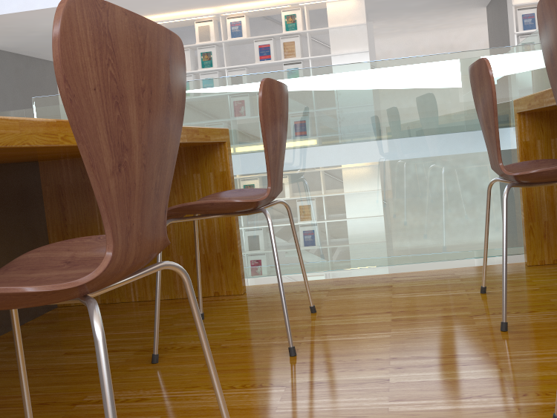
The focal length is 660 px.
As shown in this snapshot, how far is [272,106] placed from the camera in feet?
5.47

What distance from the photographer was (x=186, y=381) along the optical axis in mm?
1542

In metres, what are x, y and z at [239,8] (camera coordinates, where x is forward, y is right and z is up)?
(8.39, -0.50, 2.56)

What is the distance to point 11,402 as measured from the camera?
5.02 ft

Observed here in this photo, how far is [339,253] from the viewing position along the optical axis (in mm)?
2488

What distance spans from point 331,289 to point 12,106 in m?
8.77

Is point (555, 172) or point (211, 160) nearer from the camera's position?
point (555, 172)

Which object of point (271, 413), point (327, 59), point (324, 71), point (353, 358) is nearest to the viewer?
point (271, 413)

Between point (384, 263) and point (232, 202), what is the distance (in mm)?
997

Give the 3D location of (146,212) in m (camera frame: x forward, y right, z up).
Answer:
(0.86, -0.17, 0.00)

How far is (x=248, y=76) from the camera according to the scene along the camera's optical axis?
8.05ft

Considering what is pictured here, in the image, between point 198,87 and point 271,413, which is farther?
point 198,87

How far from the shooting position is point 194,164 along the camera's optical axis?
2383 millimetres

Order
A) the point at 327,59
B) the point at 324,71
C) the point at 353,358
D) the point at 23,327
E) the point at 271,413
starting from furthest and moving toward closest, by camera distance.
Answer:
the point at 327,59, the point at 324,71, the point at 23,327, the point at 353,358, the point at 271,413

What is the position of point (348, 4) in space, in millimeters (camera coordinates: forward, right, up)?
(8047, 864, 2522)

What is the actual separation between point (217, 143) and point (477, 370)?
129 centimetres

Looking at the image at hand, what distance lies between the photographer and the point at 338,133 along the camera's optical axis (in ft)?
8.01

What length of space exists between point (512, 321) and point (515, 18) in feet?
22.6

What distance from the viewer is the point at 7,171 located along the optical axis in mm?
2295

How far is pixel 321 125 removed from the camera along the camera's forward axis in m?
2.45

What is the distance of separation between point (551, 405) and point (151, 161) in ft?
2.79

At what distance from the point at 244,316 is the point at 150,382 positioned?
56 centimetres

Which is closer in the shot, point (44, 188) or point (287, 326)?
point (287, 326)
